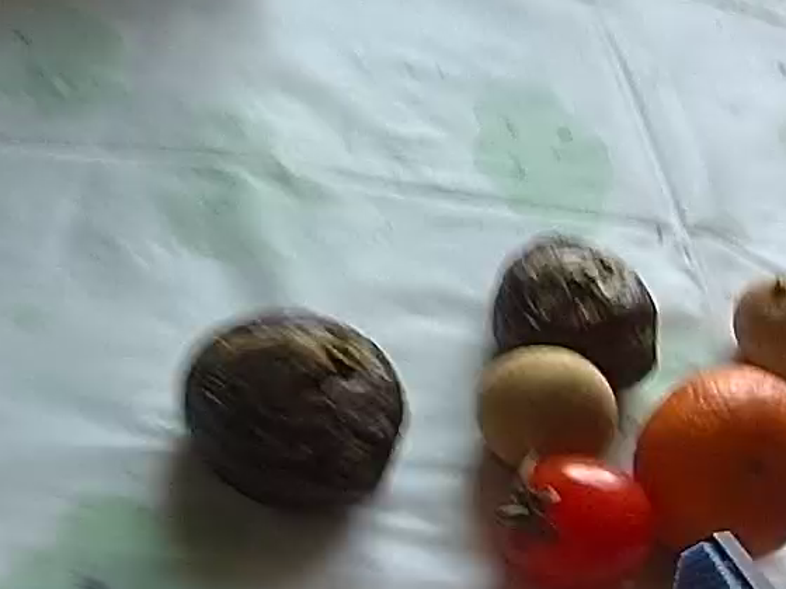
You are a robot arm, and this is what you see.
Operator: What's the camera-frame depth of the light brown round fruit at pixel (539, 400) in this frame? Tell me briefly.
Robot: Depth: 0.16 meters.
